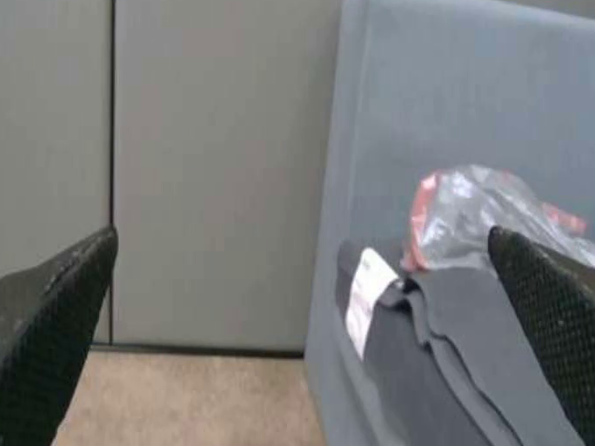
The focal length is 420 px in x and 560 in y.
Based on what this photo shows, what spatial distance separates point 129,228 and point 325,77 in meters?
0.48

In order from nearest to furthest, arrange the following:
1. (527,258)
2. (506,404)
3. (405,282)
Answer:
(527,258) < (506,404) < (405,282)

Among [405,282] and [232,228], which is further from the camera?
[232,228]

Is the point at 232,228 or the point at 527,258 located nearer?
the point at 527,258

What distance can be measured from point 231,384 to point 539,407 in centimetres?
68.3

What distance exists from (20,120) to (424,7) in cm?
75.8

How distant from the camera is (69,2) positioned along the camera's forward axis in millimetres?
753

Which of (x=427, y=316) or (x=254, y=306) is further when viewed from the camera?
(x=254, y=306)

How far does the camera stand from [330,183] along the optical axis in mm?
797

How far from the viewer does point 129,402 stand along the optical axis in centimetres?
80.4

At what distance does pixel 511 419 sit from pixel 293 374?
27.65 inches

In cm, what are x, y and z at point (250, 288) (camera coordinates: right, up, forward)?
(-11.0, -11.3, 97.6)

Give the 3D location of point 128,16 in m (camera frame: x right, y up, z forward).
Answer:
(-0.321, 0.293, 0.781)

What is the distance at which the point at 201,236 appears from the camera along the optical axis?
3.023ft

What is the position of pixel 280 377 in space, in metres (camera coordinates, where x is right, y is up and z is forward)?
(-0.041, -0.265, 0.965)

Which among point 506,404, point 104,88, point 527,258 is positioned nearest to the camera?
point 527,258

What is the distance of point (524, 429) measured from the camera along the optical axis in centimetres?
31.4

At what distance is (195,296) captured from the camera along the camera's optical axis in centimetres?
95.6

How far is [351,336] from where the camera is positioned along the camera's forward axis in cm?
54.3

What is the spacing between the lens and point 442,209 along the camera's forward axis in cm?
54.8

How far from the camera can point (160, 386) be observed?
2.821 feet

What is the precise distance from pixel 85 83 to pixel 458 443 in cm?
77.8

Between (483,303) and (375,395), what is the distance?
13.6cm
